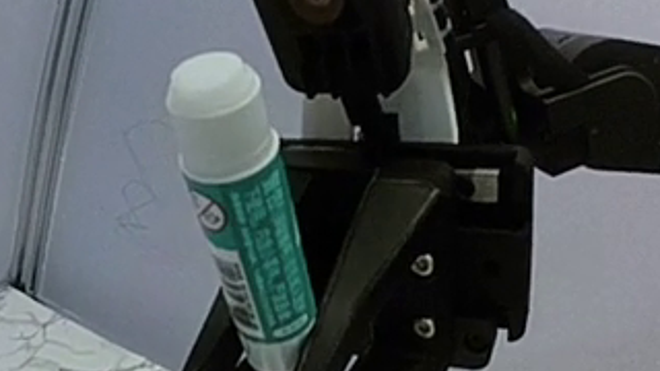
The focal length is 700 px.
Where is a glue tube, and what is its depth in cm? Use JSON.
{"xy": [229, 161], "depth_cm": 12.7}
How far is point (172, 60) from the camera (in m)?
0.779
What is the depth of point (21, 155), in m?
0.811
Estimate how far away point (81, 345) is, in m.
0.712
